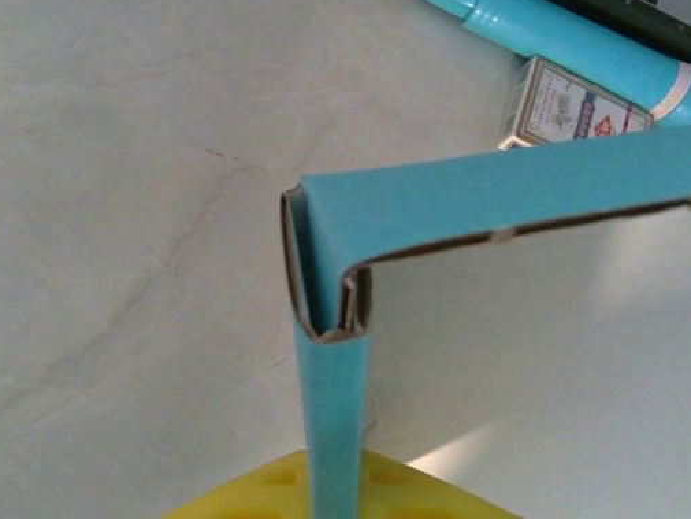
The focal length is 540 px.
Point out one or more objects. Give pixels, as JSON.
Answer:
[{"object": "paper box", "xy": [556, 189]}]

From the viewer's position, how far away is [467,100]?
337 millimetres

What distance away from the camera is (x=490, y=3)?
32.3 centimetres

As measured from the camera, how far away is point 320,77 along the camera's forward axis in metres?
0.31

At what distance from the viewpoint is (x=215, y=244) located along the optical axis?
276 mm

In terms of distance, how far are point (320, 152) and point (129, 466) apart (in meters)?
0.19

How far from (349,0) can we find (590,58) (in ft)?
0.49

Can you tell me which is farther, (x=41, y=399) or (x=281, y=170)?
(x=281, y=170)

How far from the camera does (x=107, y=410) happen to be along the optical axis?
0.24m

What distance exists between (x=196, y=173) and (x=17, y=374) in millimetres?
129

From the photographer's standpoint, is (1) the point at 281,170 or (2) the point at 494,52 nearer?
(1) the point at 281,170

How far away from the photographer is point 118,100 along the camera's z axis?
0.914 feet

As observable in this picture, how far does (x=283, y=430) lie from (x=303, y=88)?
188 mm

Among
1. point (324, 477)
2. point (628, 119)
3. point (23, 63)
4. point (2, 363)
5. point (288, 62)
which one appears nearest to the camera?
point (324, 477)

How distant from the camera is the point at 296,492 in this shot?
74mm

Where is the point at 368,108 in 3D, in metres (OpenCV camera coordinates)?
(0.013, -0.087, 0.317)

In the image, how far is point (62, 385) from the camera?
9.54 inches

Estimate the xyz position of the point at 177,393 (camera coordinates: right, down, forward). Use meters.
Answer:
(-0.082, 0.065, 0.255)
